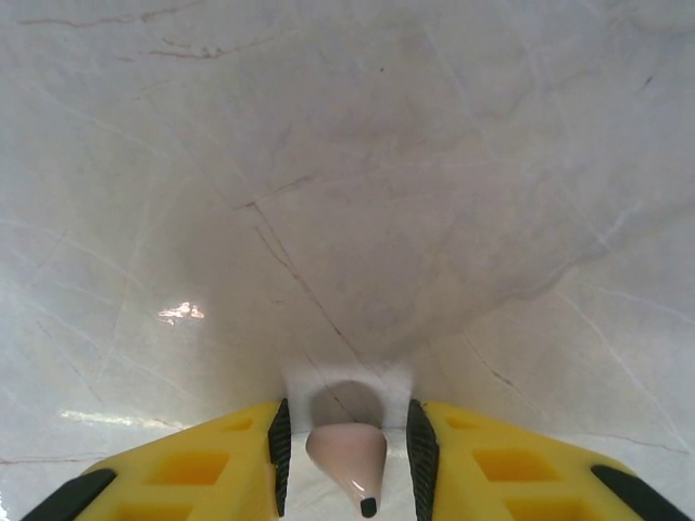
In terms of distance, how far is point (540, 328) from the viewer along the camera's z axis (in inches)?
3.19

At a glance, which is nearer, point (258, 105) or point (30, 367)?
point (258, 105)

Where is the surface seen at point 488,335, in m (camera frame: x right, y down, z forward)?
(0.028, 0.014, 0.082)

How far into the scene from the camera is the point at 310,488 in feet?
0.333

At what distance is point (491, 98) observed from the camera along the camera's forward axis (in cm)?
6.5

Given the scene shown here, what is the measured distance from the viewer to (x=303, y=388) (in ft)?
0.292

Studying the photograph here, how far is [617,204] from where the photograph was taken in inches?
2.78

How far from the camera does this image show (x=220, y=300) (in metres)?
0.081

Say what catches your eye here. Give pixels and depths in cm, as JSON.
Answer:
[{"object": "marbled bench", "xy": [348, 163], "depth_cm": 6.9}]

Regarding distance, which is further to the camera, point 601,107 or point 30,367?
point 30,367

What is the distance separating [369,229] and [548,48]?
0.125 feet

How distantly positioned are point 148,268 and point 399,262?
0.151 feet

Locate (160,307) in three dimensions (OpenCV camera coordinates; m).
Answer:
(-0.035, 0.009, 0.082)

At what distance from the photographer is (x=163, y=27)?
0.062 m

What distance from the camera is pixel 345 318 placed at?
82mm

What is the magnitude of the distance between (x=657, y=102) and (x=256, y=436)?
0.273 ft

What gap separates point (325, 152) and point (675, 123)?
0.054 meters
